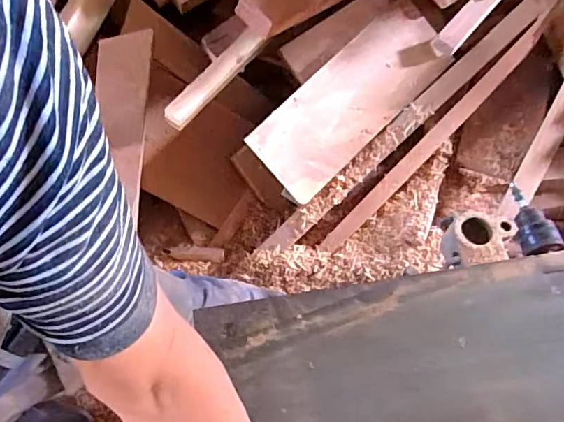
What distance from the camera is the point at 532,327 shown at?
0.63 metres

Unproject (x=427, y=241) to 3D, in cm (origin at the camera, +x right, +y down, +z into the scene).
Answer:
(35.2, 7.6, 121.2)

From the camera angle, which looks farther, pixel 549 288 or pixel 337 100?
pixel 337 100

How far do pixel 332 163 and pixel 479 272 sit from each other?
1.910 feet

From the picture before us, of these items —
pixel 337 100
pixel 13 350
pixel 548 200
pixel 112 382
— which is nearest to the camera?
pixel 112 382

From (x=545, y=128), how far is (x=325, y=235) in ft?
1.90

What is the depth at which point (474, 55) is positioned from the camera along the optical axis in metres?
1.23

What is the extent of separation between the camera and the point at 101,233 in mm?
230

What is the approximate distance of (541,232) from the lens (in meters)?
0.71

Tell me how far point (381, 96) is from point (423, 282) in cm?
68.0

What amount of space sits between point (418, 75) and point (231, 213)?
58.2 centimetres

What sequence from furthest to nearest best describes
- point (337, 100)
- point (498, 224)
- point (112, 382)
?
1. point (337, 100)
2. point (498, 224)
3. point (112, 382)

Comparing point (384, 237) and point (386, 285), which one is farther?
point (384, 237)

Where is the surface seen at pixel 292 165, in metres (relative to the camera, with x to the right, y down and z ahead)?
(0.023, -0.107, 1.177)

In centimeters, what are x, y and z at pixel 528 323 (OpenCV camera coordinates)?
(30.8, 14.2, 62.9)

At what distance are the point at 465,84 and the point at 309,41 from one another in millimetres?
390

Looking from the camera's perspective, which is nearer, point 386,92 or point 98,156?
point 98,156

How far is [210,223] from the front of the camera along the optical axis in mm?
1319

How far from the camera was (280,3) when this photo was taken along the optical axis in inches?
40.64

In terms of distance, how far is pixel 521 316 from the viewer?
24.90 inches

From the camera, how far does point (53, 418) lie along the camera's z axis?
108.3cm

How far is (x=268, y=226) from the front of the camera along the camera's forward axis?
1.29 m

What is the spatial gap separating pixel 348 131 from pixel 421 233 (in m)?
0.30
